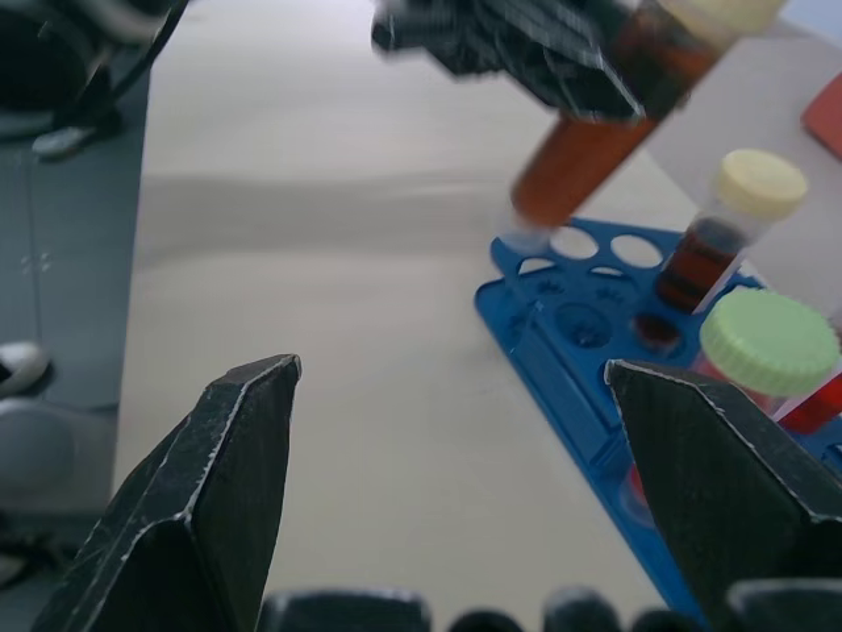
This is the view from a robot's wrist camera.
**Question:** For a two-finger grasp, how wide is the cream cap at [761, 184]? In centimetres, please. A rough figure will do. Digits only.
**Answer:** 3

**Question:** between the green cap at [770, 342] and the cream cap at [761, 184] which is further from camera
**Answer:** cream cap

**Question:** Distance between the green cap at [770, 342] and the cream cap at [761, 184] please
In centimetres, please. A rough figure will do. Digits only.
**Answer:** 8

